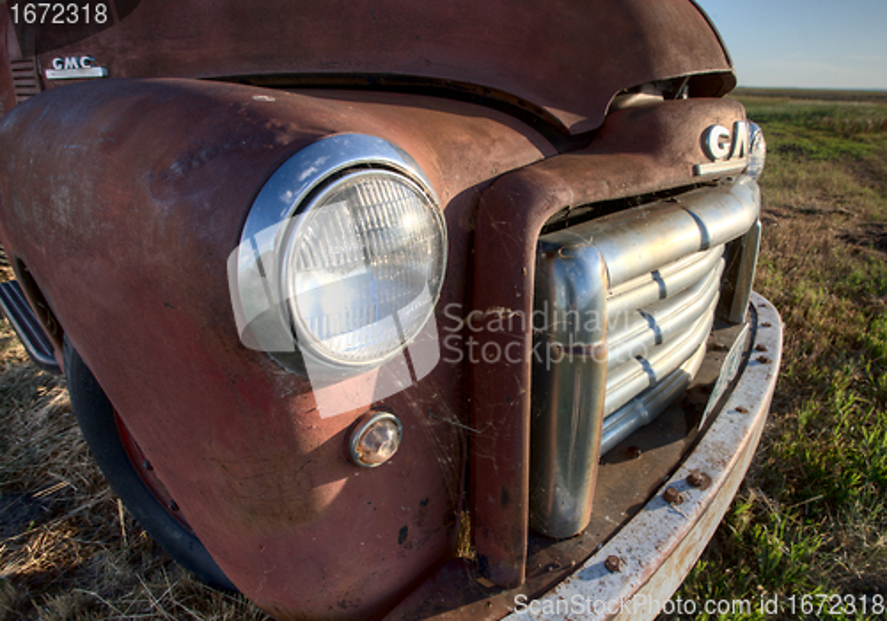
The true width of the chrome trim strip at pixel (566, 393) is 7.8 cm.
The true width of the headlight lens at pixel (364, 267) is 17.7 cm.
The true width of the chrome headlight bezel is 20.2 cm.
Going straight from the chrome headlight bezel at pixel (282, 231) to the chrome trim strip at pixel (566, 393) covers 37.3 cm.
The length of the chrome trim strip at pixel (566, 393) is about 32.5 cm.
